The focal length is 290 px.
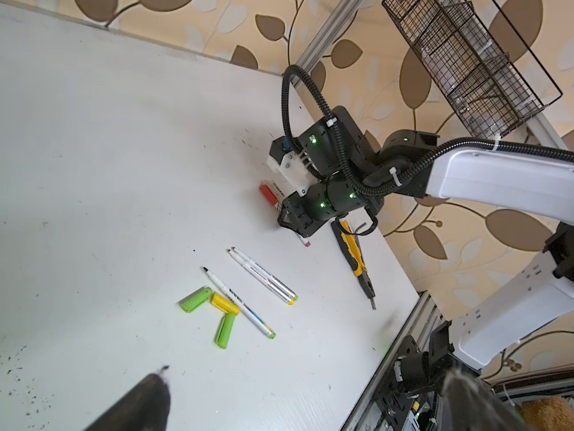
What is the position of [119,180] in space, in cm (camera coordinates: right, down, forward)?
(-21.7, -4.2, 39.7)

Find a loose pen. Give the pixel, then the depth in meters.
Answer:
[240,303], 0.404 meters

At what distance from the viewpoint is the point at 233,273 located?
0.429 m

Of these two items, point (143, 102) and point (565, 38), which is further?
point (565, 38)

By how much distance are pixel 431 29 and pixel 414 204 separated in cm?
38.7

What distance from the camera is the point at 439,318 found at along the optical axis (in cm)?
74.7

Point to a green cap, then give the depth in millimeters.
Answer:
(195, 299), 369 millimeters

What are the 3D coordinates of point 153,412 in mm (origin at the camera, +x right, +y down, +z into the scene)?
(-39, 55, 87)

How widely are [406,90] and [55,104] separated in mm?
722

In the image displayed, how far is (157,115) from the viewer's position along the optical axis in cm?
49.3

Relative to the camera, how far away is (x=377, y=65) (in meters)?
0.778

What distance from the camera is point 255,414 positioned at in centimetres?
34.7

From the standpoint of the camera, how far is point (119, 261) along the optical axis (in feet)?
1.135

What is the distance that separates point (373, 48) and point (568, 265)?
0.679 m

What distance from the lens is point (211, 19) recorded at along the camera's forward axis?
2.100 feet

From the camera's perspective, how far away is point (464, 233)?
702mm

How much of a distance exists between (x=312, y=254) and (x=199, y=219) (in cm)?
22.5

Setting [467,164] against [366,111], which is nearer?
[467,164]

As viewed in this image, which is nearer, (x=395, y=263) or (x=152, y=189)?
(x=152, y=189)
